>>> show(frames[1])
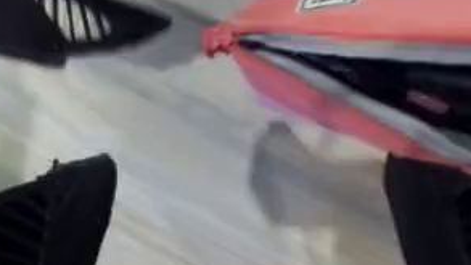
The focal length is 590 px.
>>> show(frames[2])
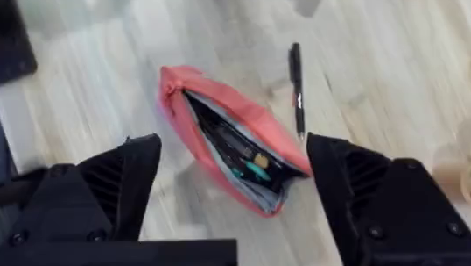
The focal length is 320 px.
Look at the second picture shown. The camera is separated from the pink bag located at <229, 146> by 0.427 m.
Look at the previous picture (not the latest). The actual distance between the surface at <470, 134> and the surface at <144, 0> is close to 0.232 m.
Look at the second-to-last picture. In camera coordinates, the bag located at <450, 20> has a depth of 0.281 m.
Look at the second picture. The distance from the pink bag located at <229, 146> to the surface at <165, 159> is 0.093 m.
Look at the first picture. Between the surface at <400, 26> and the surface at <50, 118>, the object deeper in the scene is the surface at <50, 118>.
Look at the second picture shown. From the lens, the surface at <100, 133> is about 0.447 m away.
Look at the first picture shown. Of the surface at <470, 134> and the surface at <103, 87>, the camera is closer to the surface at <470, 134>.
